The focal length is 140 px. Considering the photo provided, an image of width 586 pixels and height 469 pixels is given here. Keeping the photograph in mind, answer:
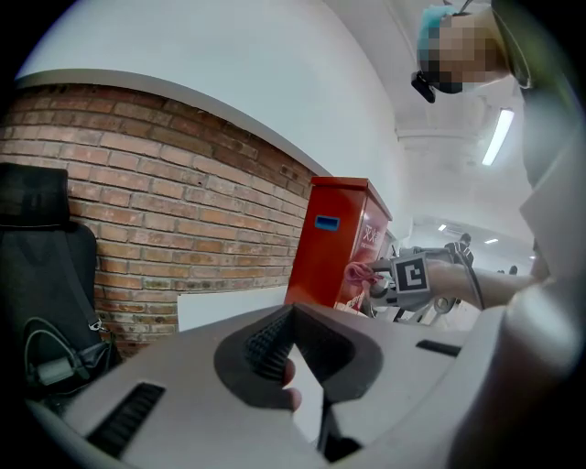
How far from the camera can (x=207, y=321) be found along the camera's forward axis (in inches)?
15.16

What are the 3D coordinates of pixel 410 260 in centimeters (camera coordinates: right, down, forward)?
(17.5, 3.7, 16.5)

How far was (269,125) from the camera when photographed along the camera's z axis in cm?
39.6

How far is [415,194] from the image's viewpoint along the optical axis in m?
2.458

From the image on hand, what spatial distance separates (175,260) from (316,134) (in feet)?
2.543

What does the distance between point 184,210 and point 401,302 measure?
0.628 meters

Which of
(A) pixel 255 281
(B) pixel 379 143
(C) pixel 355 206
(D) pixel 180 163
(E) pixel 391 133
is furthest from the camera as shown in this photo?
(E) pixel 391 133

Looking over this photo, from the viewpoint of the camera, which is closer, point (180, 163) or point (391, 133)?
point (180, 163)

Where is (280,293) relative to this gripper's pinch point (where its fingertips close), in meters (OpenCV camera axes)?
(-0.068, 0.267, 0.618)

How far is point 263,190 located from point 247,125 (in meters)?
0.272

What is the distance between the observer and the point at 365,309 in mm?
938

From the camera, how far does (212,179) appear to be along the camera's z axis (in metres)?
0.452

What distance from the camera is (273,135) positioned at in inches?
17.31

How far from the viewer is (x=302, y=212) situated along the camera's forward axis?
78.3 centimetres

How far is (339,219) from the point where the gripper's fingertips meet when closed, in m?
0.288

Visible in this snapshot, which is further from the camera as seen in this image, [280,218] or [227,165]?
[280,218]

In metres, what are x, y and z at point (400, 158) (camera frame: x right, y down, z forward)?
(1.694, -1.207, 1.658)

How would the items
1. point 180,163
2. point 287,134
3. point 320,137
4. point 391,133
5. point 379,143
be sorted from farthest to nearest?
point 391,133 > point 379,143 > point 320,137 > point 287,134 > point 180,163

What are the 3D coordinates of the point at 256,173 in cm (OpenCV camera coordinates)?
(-14.9, -26.6, 55.6)

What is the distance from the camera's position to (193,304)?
427 mm

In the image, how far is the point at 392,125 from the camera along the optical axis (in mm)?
1266

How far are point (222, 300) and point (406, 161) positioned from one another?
3.390m

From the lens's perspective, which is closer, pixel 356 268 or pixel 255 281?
pixel 356 268

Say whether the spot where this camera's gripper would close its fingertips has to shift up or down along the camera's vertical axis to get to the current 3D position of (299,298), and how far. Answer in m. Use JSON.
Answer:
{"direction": "down", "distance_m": 0.147}

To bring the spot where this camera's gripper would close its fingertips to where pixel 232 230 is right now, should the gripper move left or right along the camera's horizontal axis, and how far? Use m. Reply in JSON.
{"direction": "left", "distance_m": 0.254}

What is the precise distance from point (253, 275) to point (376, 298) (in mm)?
569

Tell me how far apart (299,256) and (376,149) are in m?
1.248
